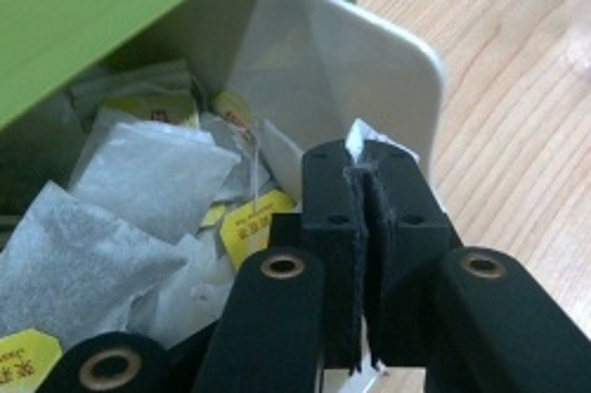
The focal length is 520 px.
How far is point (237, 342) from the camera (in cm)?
5.9
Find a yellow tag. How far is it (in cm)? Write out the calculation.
Position in the image: (247, 221)
Opposite edges: (225, 247), (288, 197)
Span in the image = √((288 − 225)² + (247 − 197)²) = 80 px
True span ≈ 2.7 cm
Distance from the camera = focal length × true span ÷ span in the image = 520 × 2.7 ÷ 80 = 17.6 cm
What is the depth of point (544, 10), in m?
0.28
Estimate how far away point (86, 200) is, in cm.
14.0
